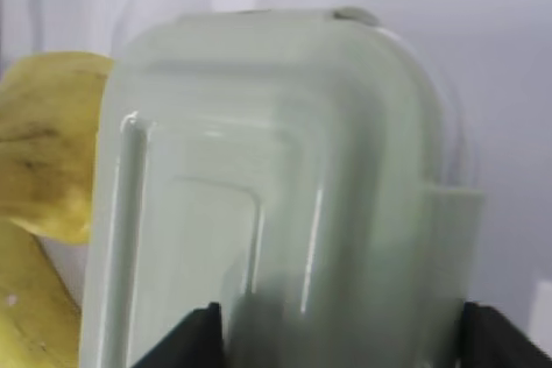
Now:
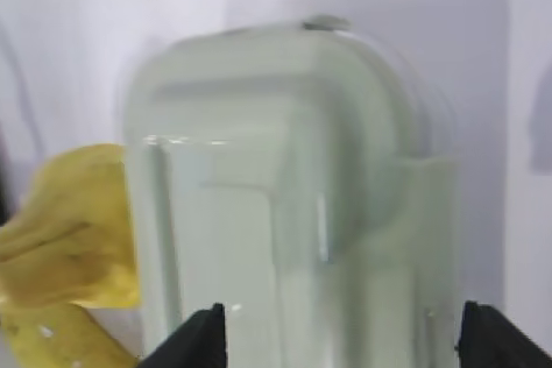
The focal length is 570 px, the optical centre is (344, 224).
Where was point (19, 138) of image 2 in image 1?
[14, 24]
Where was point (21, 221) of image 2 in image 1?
out of view
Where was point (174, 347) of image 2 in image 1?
on the gripper
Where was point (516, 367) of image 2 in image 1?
on the gripper
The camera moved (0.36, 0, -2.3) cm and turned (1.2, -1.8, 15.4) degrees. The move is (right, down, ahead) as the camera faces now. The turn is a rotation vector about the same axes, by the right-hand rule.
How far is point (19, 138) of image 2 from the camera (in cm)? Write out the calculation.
Match in image 1: (14, 24)
Lens distortion: small
Without the rotation = (14, 24) rotated by (-1.2, 1.8, -15.4) degrees = (1, 131)
Disparity in x = 1 - 19 = -18 px
Pixels from centre = 1 - 344 = -343 px
Depth = (focal length * move right - pixels from centre * move ahead) / disparity = (570 * 0.36 - (-343) * (-2.3)) / (-18) = (205.2 - 788.9) / (-18) = -583.7 / (-18) = 32.4 cm
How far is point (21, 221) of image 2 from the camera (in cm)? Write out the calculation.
Match in image 1: out of view, so can't triangulate
Estimated depth: about 19.7 cm
